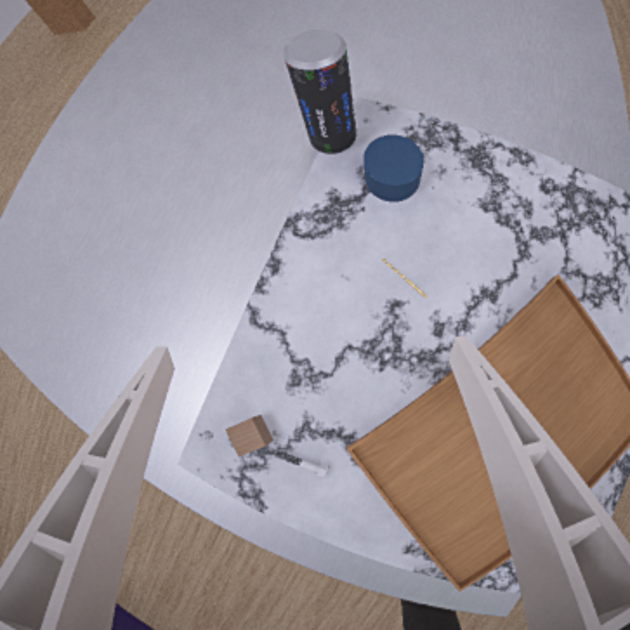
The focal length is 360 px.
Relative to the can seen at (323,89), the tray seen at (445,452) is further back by 0.040 m.
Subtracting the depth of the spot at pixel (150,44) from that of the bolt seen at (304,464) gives -0.144 m.
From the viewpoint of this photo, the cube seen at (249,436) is 0.303 m away.
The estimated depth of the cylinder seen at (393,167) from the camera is 0.311 m.
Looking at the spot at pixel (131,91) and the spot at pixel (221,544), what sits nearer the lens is the spot at pixel (131,91).
